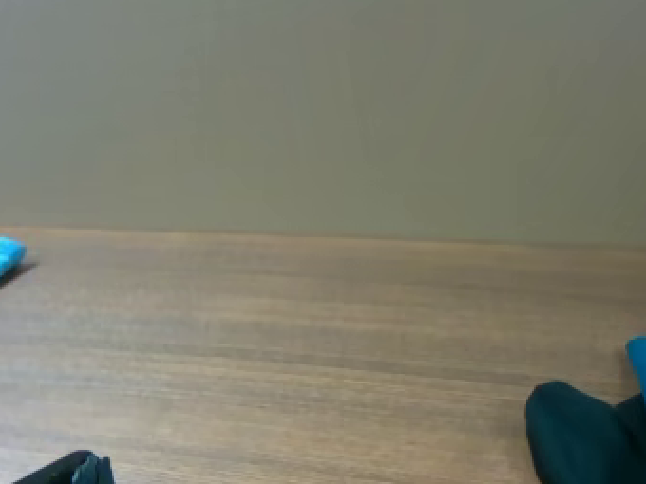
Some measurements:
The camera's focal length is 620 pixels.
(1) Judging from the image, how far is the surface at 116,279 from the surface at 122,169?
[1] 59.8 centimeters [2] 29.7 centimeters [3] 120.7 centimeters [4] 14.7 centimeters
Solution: 4
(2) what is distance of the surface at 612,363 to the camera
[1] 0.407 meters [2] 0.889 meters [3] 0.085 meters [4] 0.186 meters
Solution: 1
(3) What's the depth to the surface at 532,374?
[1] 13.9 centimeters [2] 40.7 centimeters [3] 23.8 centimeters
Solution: 2
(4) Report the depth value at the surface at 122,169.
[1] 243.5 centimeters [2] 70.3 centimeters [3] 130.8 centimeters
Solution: 2
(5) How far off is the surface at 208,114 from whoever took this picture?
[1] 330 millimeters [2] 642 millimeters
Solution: 2
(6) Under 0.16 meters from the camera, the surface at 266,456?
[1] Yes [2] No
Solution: 2
